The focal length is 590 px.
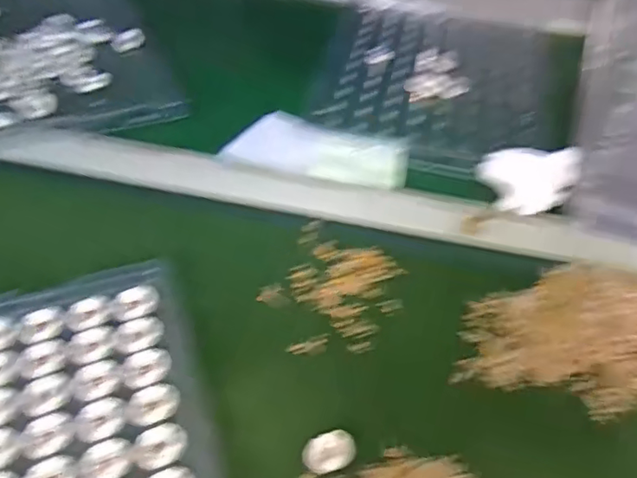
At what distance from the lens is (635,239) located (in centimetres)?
50.4

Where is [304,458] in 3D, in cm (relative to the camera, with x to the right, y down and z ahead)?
(-0.9, 13.6, 36.8)

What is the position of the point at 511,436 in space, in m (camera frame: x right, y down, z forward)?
(0.131, 0.134, 0.400)

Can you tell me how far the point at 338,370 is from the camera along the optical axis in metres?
0.42

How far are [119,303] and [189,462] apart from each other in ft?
0.44

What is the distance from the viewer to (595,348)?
40.9 cm

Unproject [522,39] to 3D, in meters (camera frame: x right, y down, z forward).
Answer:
(0.257, -0.252, 0.748)

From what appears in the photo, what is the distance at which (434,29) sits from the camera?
78.3cm

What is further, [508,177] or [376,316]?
[508,177]

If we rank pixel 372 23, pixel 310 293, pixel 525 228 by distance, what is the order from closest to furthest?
pixel 310 293
pixel 525 228
pixel 372 23

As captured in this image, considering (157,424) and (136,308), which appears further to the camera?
(136,308)

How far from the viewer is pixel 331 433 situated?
1.212 feet

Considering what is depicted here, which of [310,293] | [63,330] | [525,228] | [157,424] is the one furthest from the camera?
[525,228]

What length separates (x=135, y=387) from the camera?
0.39m

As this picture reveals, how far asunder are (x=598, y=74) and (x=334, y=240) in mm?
258

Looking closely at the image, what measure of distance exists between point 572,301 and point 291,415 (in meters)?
0.21

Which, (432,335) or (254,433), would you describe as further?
(432,335)

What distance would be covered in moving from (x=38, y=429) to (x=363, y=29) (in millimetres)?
633

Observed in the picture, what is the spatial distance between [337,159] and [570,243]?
0.23 metres

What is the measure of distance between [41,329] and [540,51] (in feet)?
2.06

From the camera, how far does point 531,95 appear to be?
0.68 metres

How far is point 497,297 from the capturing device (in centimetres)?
45.4

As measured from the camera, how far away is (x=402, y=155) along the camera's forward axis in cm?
57.8
